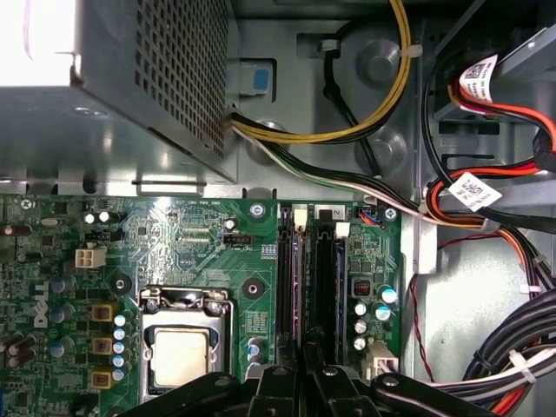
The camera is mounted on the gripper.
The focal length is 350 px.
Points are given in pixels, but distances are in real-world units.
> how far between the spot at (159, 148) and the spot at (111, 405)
17 centimeters
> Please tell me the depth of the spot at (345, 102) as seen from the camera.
20 centimeters
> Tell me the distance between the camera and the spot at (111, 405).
19 centimeters
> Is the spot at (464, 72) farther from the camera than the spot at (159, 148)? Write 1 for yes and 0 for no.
1
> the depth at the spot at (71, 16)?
5 centimeters
